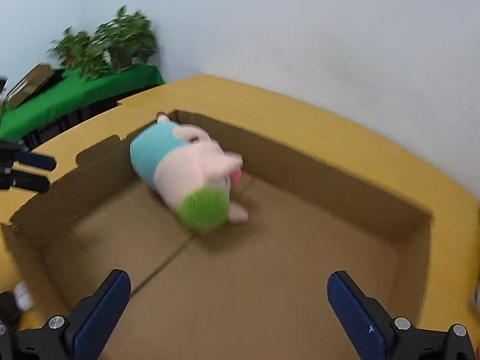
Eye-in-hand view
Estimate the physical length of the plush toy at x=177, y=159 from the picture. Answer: Approximately 18.0 centimetres
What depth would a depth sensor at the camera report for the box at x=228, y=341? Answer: Approximately 20.6 centimetres
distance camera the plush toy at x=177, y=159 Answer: Approximately 26.4 centimetres
